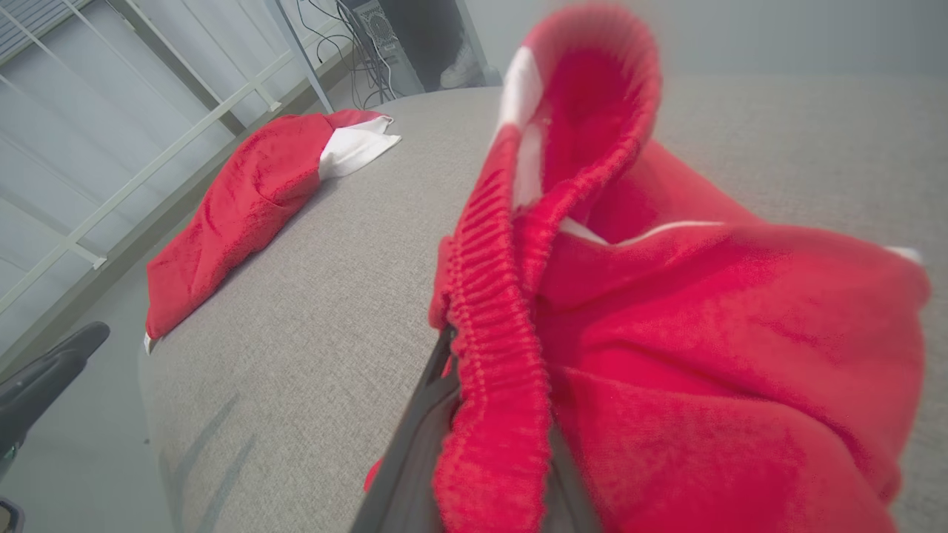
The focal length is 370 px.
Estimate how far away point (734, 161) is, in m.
0.188
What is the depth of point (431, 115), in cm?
37.6
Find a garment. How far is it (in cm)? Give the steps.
Location: (307, 149)
Opposite edges: (148, 285), (357, 110)
Size in the image = sqrt((357 - 148)^2 + (285 - 110)^2) = 273 px
Physical size: about 26.9 cm
Depth = focal length * physical size / size in the image = 370 * 26.9 / 273 = 36.5 cm
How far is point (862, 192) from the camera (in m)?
0.150
